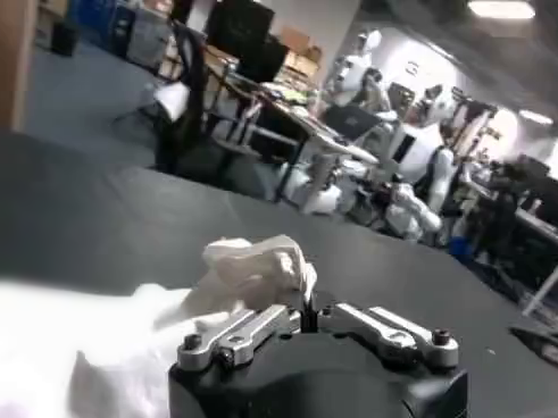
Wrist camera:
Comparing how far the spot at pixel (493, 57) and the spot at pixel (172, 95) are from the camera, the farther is the spot at pixel (493, 57).
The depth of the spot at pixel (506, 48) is 5.58 m.
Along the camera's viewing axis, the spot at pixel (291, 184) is 3.09 m out.
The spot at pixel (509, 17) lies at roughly 5.43 m from the camera.
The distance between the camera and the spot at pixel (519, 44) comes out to 5.49 m.
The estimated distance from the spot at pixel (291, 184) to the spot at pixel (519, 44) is 4.81 m.
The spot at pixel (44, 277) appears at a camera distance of 0.33 m.
